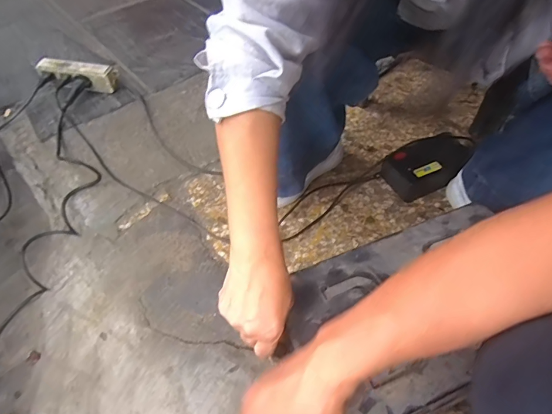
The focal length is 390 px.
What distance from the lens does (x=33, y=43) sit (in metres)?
0.986

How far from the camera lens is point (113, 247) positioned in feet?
2.402

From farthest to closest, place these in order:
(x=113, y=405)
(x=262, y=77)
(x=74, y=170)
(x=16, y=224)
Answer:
1. (x=16, y=224)
2. (x=74, y=170)
3. (x=113, y=405)
4. (x=262, y=77)

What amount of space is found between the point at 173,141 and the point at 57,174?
0.231 metres

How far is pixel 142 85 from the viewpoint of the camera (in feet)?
2.856

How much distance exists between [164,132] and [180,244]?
25.2cm

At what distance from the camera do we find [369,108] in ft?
3.125

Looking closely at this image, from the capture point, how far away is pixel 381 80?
1011 mm

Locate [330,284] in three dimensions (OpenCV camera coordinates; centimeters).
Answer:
(6.4, 9.1, 45.2)

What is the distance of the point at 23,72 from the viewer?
35.17 inches

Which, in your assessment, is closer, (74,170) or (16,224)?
(74,170)

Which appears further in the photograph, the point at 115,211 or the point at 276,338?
the point at 115,211

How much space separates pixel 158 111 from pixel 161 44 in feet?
0.838

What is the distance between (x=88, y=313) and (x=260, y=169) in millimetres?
532

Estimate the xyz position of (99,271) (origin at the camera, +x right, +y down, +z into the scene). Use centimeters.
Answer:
(-33.4, 12.1, 73.2)

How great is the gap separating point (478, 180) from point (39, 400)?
83.3 centimetres

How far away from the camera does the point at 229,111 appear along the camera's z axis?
1.181 feet

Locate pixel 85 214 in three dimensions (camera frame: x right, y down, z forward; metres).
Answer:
(-0.371, 0.014, 0.756)

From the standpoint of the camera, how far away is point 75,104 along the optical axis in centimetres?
83.4

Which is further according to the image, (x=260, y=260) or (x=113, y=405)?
(x=113, y=405)

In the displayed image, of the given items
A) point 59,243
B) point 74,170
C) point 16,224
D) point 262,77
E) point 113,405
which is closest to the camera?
point 262,77

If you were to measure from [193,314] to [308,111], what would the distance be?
380 mm

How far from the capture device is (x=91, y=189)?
755 millimetres
